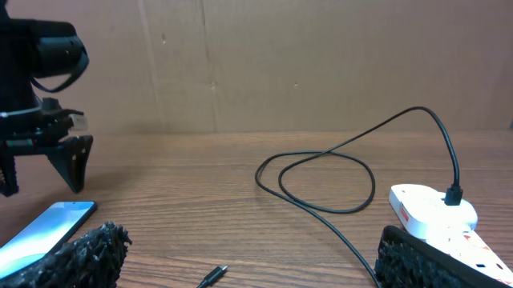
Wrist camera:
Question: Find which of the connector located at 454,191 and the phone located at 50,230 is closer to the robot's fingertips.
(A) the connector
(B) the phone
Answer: A

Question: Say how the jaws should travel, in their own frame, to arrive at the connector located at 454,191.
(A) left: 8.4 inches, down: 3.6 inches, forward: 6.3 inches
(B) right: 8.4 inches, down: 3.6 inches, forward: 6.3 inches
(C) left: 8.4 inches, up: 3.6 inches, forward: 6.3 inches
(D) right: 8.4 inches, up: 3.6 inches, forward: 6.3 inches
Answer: B

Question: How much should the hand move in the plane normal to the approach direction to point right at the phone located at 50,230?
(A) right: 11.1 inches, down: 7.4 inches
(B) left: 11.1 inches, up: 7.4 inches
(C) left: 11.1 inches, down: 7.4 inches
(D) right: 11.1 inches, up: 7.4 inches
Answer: C

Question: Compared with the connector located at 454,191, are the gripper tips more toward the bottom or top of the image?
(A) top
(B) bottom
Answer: B

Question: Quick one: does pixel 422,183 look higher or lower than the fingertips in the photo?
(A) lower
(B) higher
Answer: B

